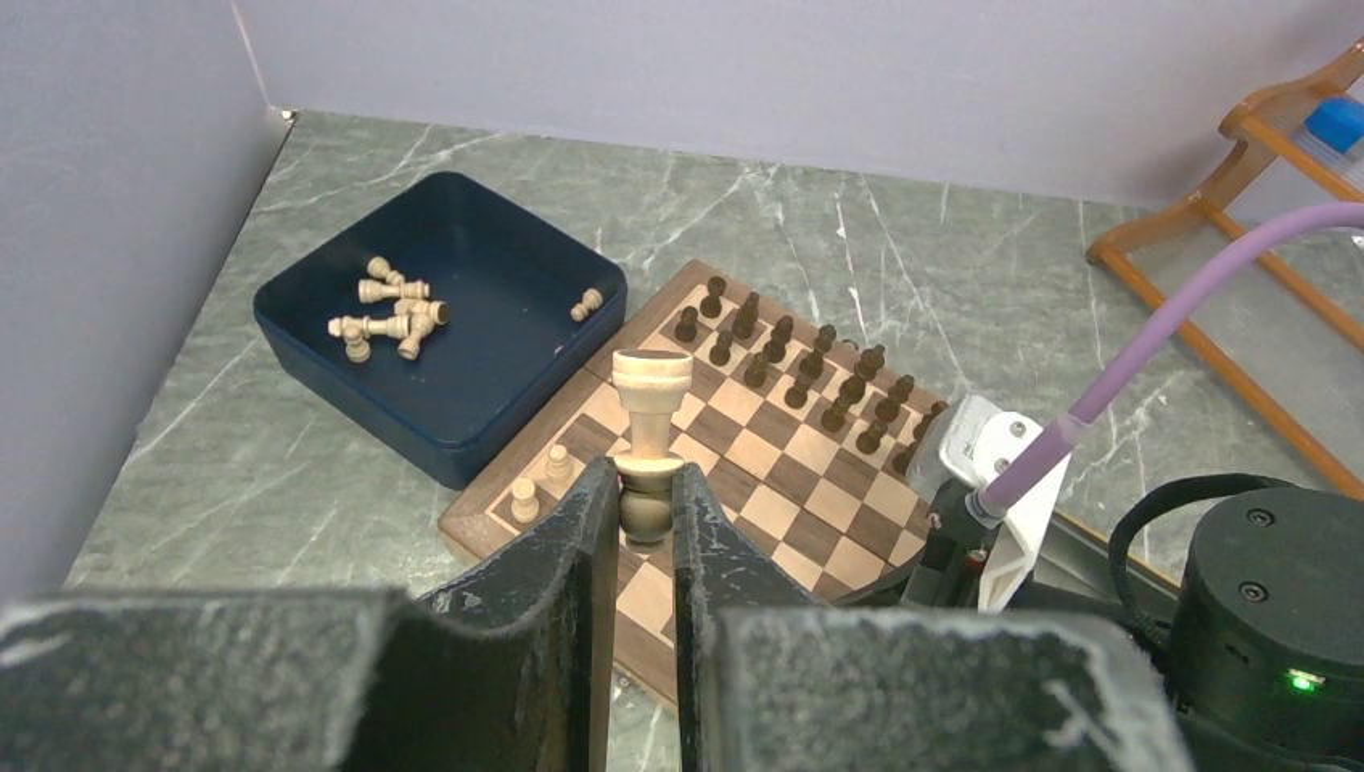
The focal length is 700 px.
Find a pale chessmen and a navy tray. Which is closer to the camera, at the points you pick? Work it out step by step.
Pale chessmen: at (650, 373), depth ≈ 13.5 cm
Navy tray: at (447, 402), depth ≈ 47.9 cm
Depths: 13.5 < 47.9
Closer: pale chessmen
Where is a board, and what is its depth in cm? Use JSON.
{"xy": [830, 513], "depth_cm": 44.7}
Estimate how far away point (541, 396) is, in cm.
45.0
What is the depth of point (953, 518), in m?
0.243
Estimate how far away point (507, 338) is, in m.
0.517
